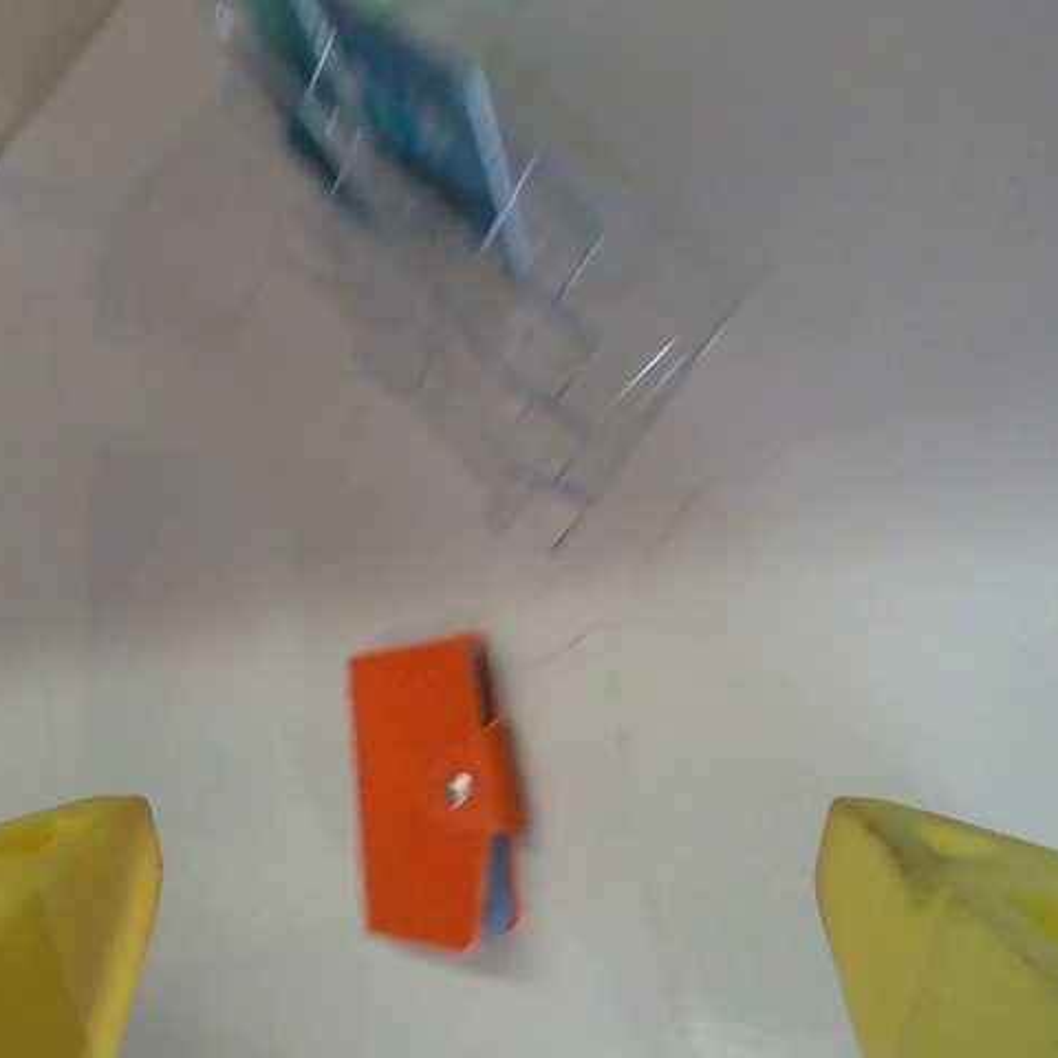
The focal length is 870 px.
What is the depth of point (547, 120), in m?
0.31
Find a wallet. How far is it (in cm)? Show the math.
Position in the image: (439, 792)
Endpoints: (431, 641), (448, 947)
Size in the image = sqrt((448 - 431)**2 + (947 - 641)**2) = 306 px
Actual size ~ 10.1 cm
Depth = focal length * actual size / size in the image = 870 * 10.1 / 306 = 28.7 cm
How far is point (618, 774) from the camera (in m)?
0.27
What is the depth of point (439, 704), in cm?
30.3
